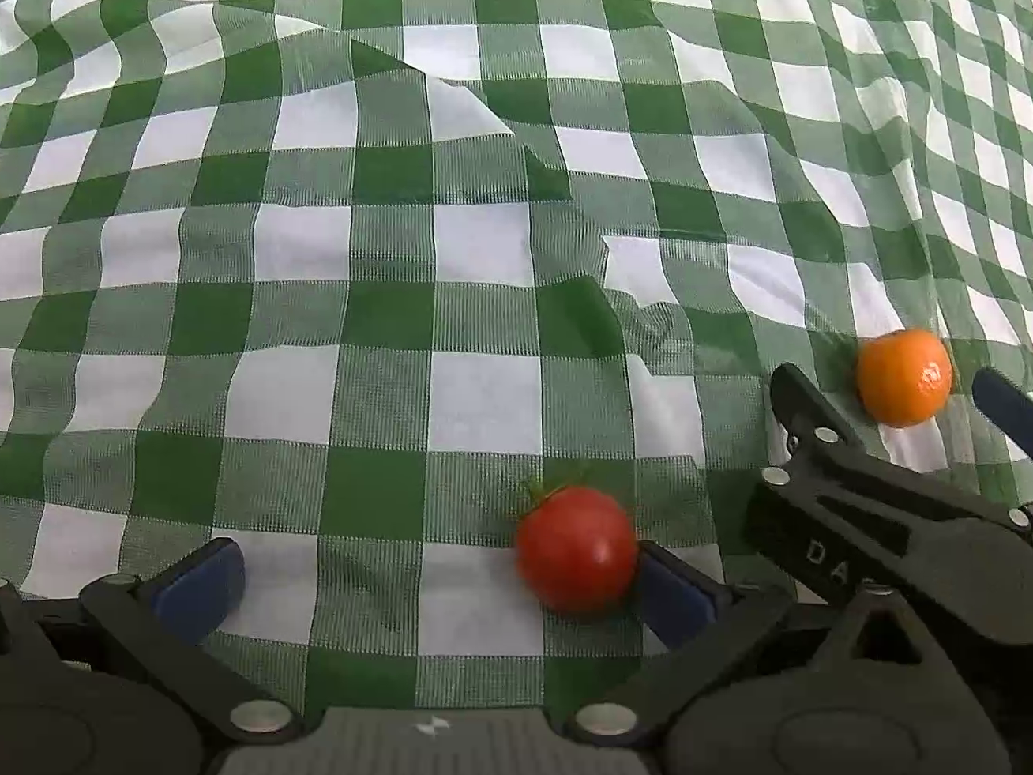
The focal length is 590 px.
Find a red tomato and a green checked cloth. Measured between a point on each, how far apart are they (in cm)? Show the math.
Red tomato: at (577, 543), depth ≈ 13.1 cm
Green checked cloth: at (296, 216), depth ≈ 19.2 cm
Difference across the image ≈ 12.7 cm
Depth difference = 19.2 - 13.1 = 6.1 cm
Total distance = √(difference across the image² + depth difference²) = √(12.7² + 6.1²) = 14.1 cm
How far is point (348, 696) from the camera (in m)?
0.135
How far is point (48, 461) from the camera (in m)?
0.158
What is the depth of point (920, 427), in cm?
16.9
